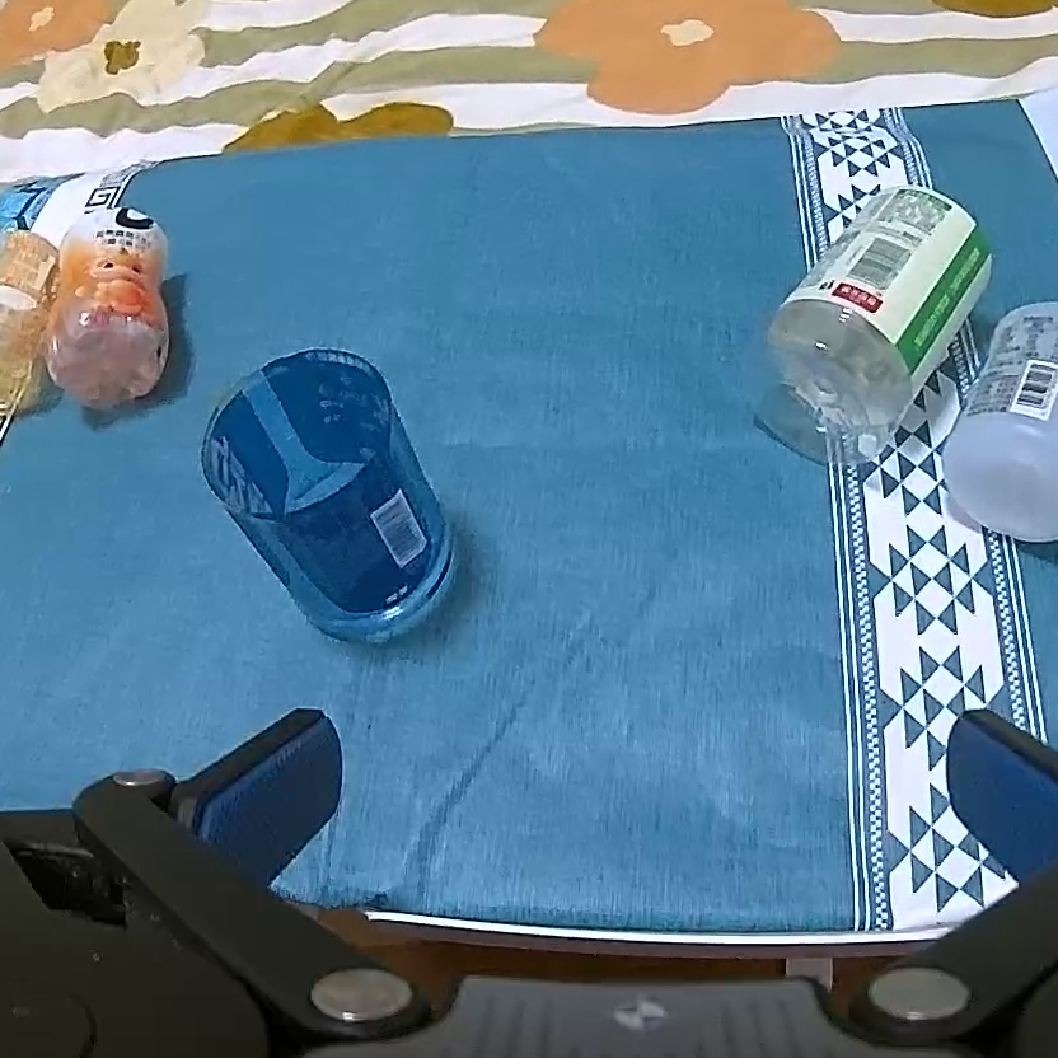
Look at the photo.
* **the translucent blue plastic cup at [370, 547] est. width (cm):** 5.8
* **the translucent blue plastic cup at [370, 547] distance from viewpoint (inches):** 11.5
